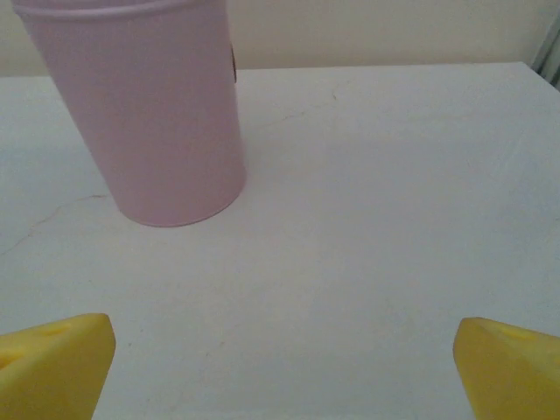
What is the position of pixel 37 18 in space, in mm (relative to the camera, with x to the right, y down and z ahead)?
(-109, -87, 154)

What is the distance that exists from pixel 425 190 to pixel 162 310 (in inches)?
8.09

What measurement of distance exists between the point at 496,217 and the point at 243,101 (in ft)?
0.863

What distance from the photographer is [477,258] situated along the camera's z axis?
21.7 centimetres

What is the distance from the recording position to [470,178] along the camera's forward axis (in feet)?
0.891

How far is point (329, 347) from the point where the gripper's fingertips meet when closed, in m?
0.097

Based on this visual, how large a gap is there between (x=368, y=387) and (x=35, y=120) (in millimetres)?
398

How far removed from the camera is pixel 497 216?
24.2cm

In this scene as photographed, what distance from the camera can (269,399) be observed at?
163 mm

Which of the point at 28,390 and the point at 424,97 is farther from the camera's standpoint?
the point at 424,97

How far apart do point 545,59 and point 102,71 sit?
50.0cm

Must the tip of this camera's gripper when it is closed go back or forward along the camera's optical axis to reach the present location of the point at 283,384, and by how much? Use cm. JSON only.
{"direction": "forward", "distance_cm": 7.3}

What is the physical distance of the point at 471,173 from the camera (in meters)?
0.277

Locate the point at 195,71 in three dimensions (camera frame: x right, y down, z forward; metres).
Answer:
(-0.045, -0.075, 0.184)

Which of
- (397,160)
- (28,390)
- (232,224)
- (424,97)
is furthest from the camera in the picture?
(424,97)

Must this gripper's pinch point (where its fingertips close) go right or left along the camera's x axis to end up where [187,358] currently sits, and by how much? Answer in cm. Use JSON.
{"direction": "left", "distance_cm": 4.8}

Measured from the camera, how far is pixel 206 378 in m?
0.170

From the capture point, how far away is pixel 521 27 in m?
0.406

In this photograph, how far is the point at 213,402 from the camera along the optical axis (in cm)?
16.2

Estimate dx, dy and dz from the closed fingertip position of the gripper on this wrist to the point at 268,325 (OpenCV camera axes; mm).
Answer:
(-7, 30, 95)

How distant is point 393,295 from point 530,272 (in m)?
0.089

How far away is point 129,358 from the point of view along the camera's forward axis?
7.01 inches

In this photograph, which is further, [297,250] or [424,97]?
[424,97]

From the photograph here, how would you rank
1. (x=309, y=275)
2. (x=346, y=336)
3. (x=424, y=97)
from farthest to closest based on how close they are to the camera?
(x=424, y=97) > (x=309, y=275) > (x=346, y=336)

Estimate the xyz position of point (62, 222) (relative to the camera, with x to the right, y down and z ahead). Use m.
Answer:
(-0.158, 0.009, 0.250)

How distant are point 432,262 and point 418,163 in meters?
0.104

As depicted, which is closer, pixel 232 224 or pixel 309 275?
pixel 309 275
